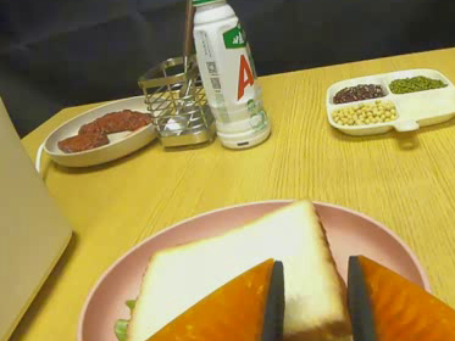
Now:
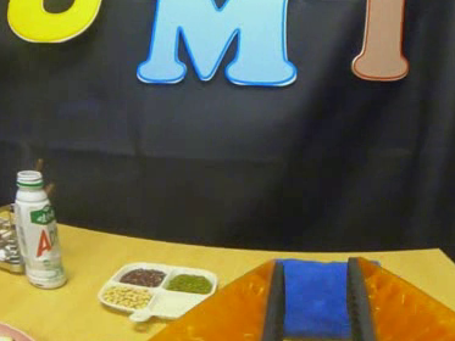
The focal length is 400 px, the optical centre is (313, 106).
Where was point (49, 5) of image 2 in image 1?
out of view
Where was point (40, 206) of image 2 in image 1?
[233, 23]
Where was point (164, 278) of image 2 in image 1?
[382, 87]
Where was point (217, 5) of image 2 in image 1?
out of view
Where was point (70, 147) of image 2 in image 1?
out of view
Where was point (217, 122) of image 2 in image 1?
out of view
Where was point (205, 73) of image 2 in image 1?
out of view
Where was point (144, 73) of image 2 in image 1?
out of view
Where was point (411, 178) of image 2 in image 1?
out of view
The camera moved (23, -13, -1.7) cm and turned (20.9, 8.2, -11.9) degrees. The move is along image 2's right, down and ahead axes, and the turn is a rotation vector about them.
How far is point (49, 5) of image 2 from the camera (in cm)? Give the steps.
In image 1: out of view, so can't triangulate
Depth by eye ≈ 77.4 cm
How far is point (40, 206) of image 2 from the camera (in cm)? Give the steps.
In image 1: (233, 23)
Lens distortion: too large to triangulate
Depth by eye ≈ 43.0 cm
